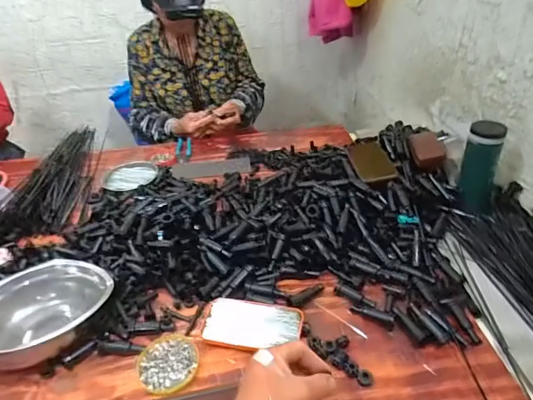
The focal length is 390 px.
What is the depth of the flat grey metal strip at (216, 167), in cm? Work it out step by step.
Opposite edges: (172, 172), (250, 165)
Physical span across the line of sight: about 19.7 cm
Apparent span = sqrt((250 - 172)^2 + (172 - 165)^2) = 78 px
Depth = focal length * physical span / apparent span = 390 * 19.7 / 78 = 98.5 cm
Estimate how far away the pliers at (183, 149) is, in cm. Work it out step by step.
Opposite edges: (182, 137), (182, 162)
Physical span across the line of sight: about 6.9 cm
Apparent span = 162 - 137 = 25 px
Depth = focal length * physical span / apparent span = 390 * 6.9 / 25 = 107.6 cm
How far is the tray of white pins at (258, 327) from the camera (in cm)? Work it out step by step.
Opposite edges: (204, 320), (301, 333)
Physical span across the line of sight: about 14.5 cm
Apparent span = sqrt((301 - 204)^2 + (333 - 320)^2) = 98 px
Depth = focal length * physical span / apparent span = 390 * 14.5 / 98 = 57.7 cm
